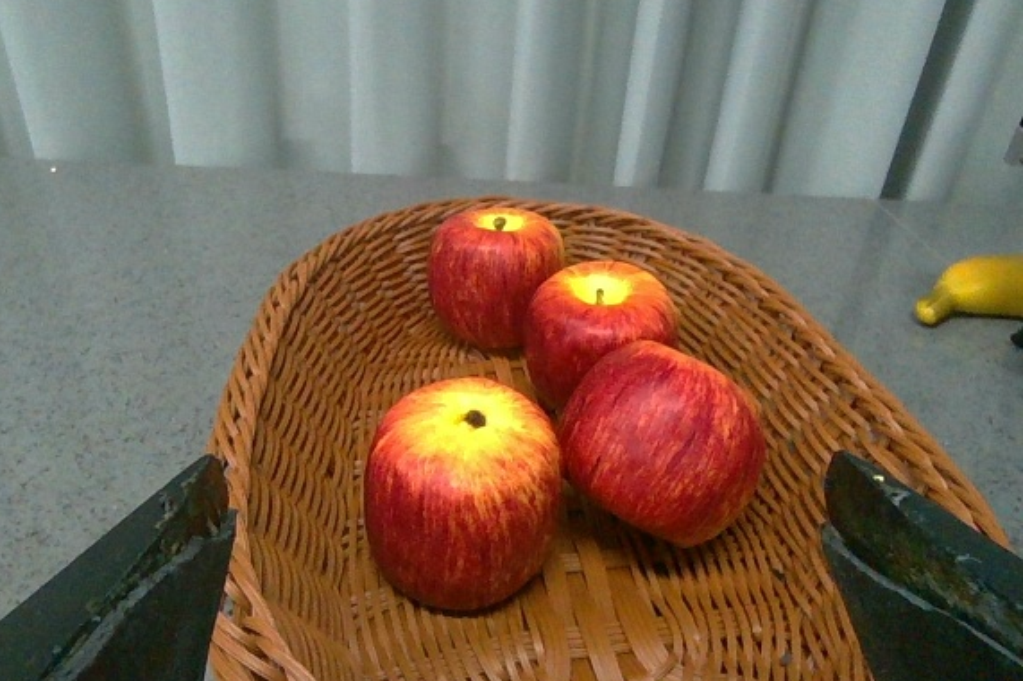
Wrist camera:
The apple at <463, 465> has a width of 6.3 cm.
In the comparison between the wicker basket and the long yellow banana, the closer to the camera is the wicker basket.
